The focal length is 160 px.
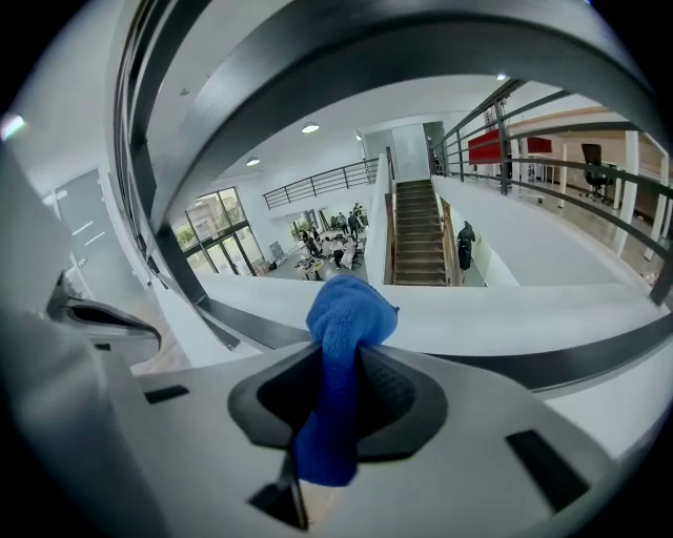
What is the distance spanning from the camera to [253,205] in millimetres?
7036

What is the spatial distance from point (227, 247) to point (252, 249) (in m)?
1.311

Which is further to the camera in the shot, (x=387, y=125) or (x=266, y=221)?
(x=266, y=221)

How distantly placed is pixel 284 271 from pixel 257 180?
4821 mm

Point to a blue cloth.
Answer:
(340,368)

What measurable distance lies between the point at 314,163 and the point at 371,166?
248.0cm

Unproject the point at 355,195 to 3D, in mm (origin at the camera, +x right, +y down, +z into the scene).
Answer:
(640, -2592, 5815)

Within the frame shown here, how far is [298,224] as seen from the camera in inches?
404.13

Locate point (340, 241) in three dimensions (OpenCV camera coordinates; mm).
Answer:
(36, -900, 6401)

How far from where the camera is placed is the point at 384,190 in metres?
3.563

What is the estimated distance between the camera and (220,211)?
5.785m

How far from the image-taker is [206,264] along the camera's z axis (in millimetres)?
5385

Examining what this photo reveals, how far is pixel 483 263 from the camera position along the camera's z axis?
3.661 m

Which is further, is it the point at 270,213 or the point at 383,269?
the point at 270,213

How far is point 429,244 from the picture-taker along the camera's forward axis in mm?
3658

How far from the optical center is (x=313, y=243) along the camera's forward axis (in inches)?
270.74

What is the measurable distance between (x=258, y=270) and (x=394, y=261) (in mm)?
6413

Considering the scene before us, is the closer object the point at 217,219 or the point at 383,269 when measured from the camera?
the point at 383,269

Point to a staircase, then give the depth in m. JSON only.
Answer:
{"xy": [417, 236], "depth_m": 3.873}
